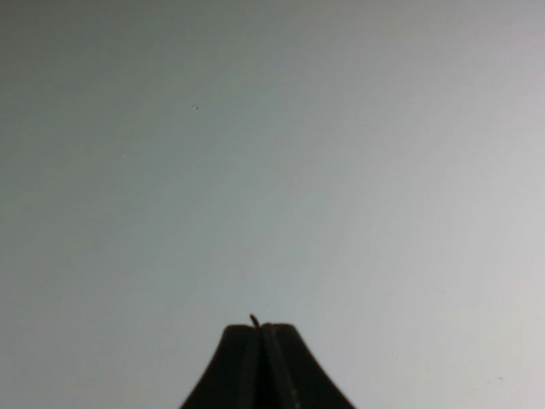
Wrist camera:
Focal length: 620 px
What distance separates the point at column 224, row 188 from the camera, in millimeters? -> 416mm.
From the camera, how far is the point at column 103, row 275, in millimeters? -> 395mm.
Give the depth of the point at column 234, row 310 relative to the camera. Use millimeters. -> 395mm.
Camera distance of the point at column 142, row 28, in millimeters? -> 457mm.
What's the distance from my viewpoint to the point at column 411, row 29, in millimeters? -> 462mm.
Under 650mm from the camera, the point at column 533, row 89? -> Yes.
